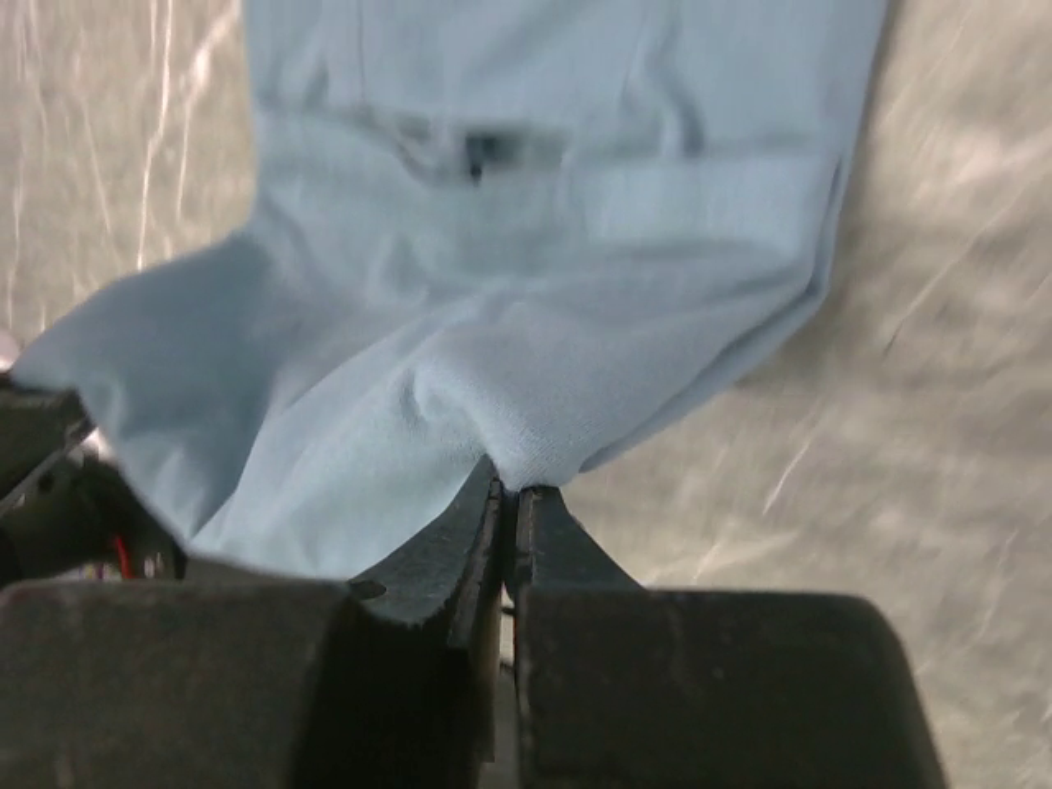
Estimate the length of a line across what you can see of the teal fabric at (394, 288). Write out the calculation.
Physical span: about 26.0 cm
Edge pixels: (106, 288), (825, 288)
Span in the image = 825 - 106 = 719 px
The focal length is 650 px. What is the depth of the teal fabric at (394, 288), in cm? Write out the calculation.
Depth = focal length * physical span / span in the image = 650 * 26.0 / 719 = 23.5 cm
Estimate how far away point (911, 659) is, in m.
0.222
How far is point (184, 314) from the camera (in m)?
0.260
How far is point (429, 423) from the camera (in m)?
0.156
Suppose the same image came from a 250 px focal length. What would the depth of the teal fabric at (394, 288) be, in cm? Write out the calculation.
Depth = focal length * physical span / span in the image = 250 * 26.0 / 719 = 9.0 cm
